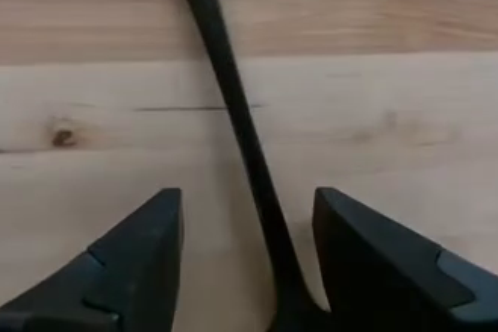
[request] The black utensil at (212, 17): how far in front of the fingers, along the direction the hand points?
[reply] 2.1cm
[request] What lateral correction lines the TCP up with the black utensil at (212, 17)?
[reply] left 0.9cm
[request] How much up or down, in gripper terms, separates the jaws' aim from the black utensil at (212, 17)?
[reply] up 4.0cm
